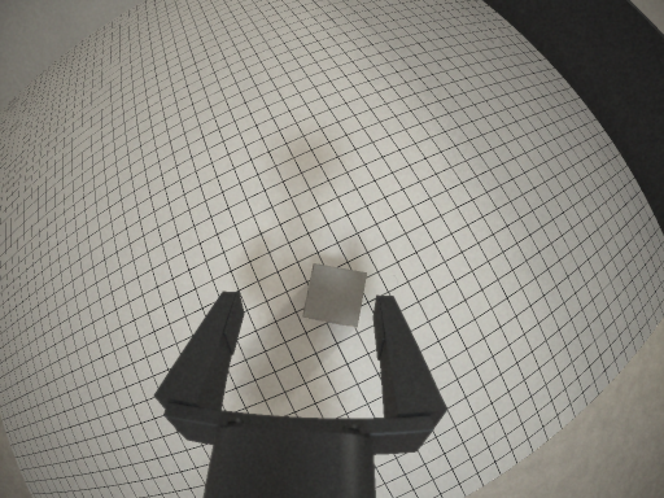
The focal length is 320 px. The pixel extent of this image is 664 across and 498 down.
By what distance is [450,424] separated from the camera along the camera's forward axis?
0.841ft

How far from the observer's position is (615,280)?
0.280 m

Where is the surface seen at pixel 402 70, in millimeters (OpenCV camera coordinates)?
(91, -230, 360)

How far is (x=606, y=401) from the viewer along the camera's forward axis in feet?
2.879

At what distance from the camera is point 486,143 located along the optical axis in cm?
32.9

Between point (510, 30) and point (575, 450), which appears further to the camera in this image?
point (575, 450)

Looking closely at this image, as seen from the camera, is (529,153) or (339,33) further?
(339,33)

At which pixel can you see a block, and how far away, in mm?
(335,295), 249 mm

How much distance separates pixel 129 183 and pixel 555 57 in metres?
0.684

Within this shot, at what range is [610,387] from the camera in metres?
0.892

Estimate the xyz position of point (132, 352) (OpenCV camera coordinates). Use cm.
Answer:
(-21.5, 11.1, 28.4)

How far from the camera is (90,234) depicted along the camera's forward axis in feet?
1.056

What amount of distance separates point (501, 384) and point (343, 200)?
245mm

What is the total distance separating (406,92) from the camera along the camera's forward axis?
350 millimetres

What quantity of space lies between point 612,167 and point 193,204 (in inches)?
21.82

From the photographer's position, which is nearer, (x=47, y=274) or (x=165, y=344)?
(x=165, y=344)

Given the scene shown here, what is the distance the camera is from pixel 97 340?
28.8 cm

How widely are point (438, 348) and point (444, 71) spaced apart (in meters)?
0.341
